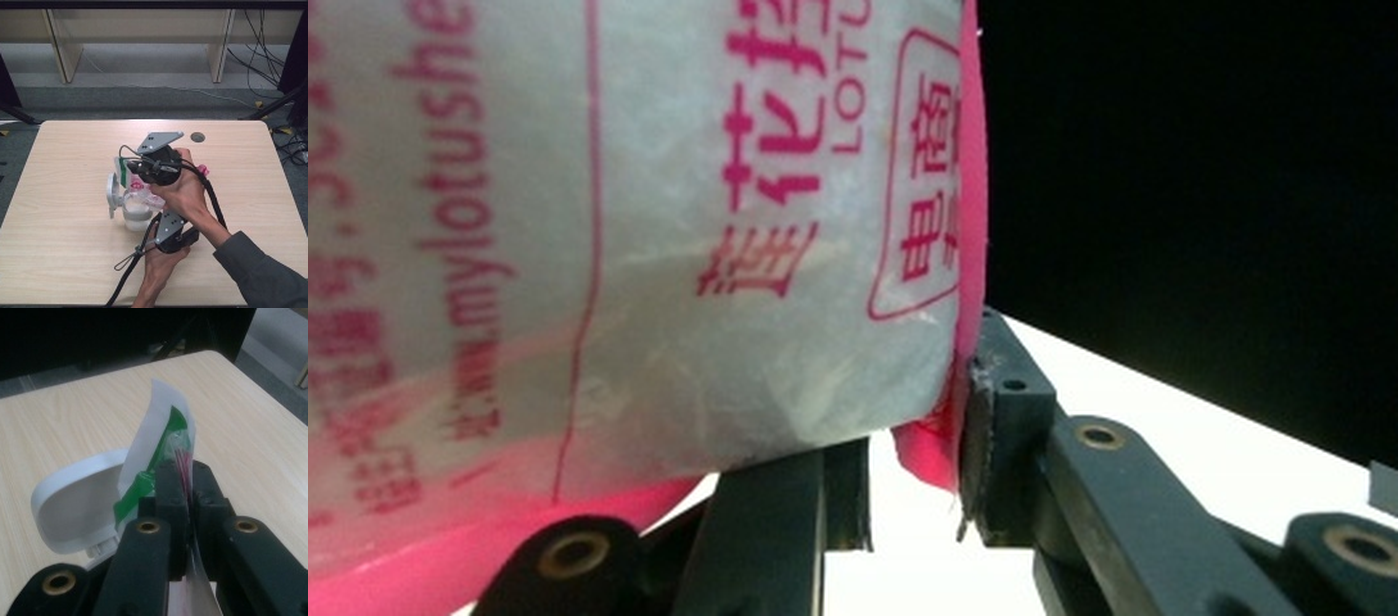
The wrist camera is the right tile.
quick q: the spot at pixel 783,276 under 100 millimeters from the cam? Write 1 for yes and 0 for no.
1

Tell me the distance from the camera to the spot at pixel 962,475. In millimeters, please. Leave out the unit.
85

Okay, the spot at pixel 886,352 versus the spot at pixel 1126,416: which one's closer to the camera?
spot at pixel 886,352

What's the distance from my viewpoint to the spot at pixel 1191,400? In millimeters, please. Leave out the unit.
311

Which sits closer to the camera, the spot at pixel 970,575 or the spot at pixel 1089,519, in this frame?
spot at pixel 1089,519

